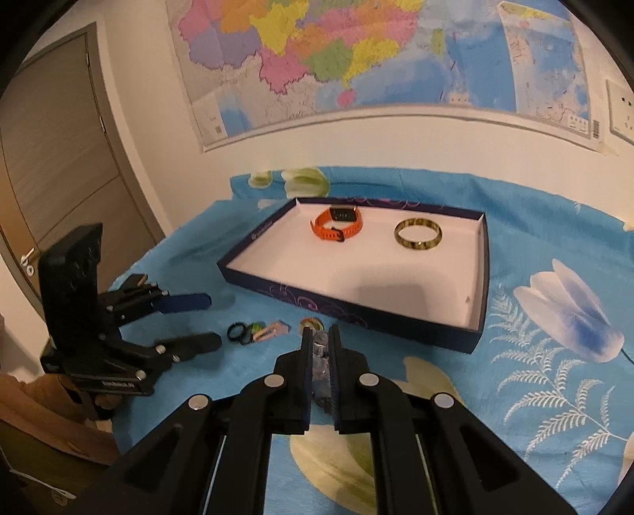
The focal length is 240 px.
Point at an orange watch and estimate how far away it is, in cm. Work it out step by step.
Pixel: (335, 213)
Edges: (315, 235), (359, 212)
Span in the image = √((359 − 315)² + (235 − 212)²) = 50 px
Actual span ≈ 7.1 cm
Distance = focal length × actual span ÷ span in the image = 240 × 7.1 ÷ 50 = 34.1 cm
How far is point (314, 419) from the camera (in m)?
0.157
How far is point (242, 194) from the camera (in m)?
0.610
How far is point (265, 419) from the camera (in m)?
0.061
